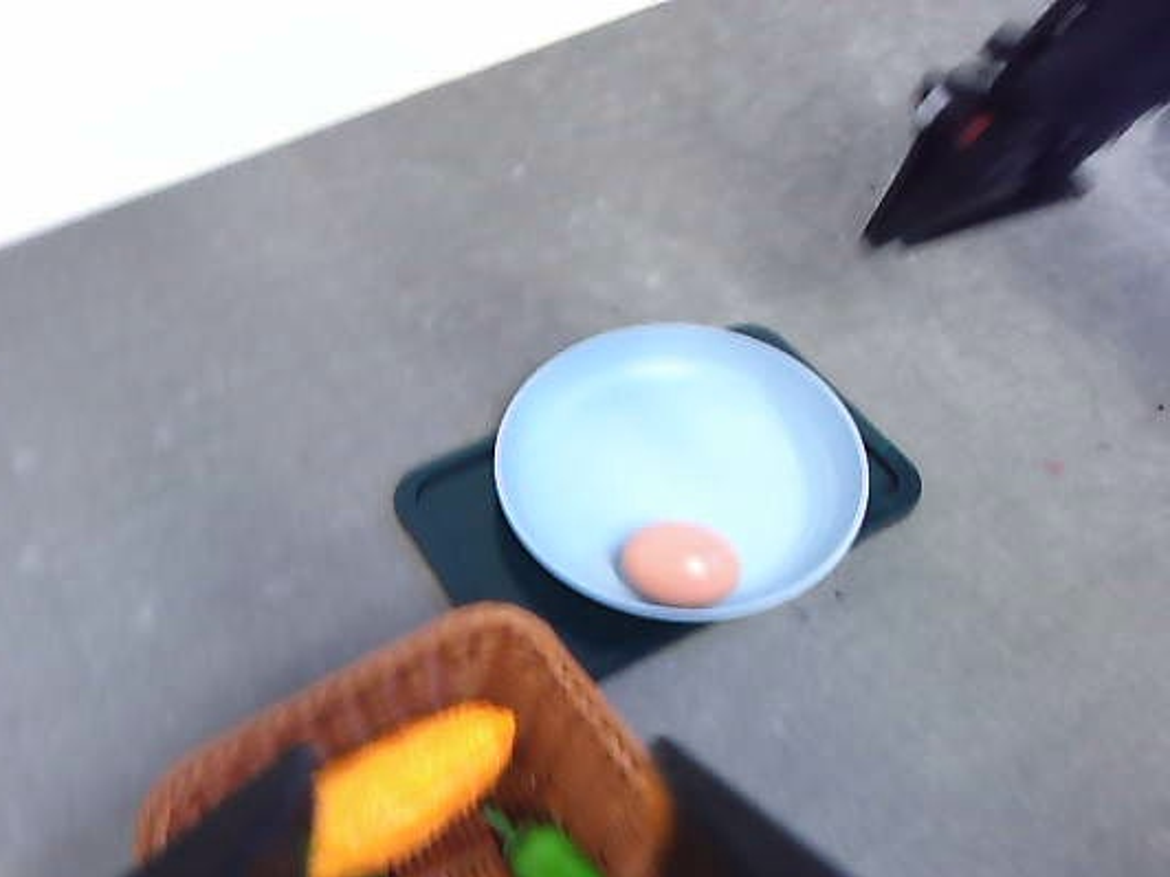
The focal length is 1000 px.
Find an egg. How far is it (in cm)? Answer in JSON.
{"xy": [680, 563], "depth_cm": 50.6}
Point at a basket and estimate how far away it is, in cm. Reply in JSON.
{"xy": [566, 728], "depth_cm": 45.0}
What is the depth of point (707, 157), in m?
0.782
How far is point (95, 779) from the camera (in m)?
0.494
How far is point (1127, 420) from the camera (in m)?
0.617
